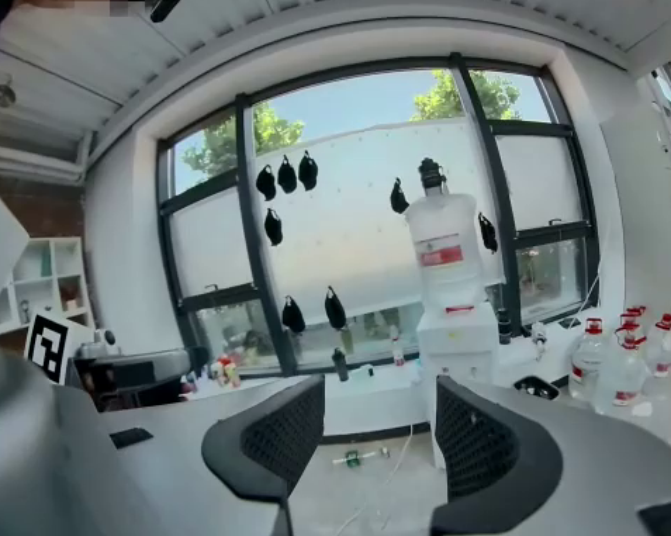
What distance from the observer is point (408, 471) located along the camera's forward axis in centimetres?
80.3

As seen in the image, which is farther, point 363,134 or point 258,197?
point 258,197

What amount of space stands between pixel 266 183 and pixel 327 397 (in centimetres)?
144.9

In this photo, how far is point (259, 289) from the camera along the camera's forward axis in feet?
4.811

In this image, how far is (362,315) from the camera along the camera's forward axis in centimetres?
143.2

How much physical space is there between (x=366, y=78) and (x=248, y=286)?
5.813ft

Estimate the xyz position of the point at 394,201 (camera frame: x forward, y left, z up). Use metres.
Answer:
(1.311, -0.373, 0.433)

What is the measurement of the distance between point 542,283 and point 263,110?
2.550 metres

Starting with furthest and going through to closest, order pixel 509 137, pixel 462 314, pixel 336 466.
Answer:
pixel 509 137 > pixel 336 466 > pixel 462 314

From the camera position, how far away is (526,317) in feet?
3.884

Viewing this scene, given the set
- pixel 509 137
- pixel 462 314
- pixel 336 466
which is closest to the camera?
pixel 462 314

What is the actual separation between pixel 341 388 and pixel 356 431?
11.67 inches

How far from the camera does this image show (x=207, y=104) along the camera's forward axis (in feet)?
4.650

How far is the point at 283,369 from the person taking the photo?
1.477m

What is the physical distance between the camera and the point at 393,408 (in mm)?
1076

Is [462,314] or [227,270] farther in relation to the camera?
[227,270]

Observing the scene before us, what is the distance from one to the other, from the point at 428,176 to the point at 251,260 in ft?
4.012

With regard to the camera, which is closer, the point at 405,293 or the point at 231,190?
the point at 405,293

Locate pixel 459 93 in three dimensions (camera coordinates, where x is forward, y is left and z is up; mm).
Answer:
(1172, -863, 1338)

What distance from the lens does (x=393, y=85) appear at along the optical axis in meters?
1.274

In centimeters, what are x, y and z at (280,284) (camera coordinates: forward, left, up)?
(152.0, 39.2, -11.8)

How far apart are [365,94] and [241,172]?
41.34 inches

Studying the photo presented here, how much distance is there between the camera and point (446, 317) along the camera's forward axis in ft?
2.363
